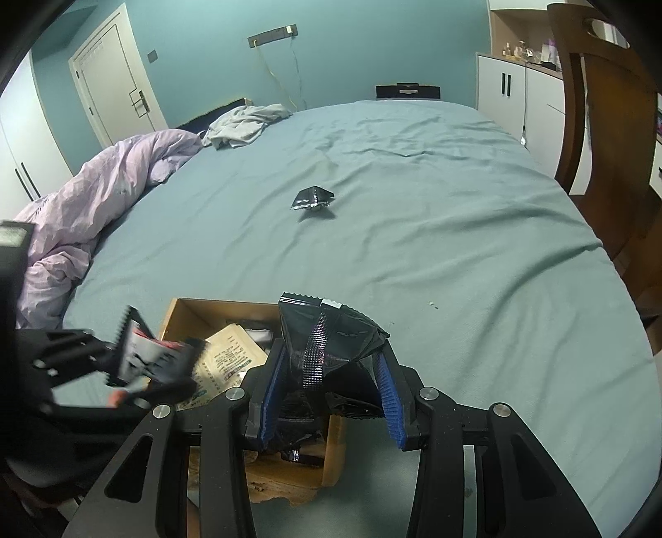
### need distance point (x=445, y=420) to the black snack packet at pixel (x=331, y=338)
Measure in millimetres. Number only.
59

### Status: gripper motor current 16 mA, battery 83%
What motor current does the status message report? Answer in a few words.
16 mA

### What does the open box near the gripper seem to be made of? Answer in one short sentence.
It seems to be made of brown cardboard.

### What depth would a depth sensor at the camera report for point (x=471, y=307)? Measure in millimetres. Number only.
241

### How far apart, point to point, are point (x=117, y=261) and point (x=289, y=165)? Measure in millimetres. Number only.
452

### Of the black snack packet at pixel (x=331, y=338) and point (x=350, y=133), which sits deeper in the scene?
point (x=350, y=133)

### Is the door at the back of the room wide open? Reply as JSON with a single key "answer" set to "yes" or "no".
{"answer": "no"}

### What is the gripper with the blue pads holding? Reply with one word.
Packet

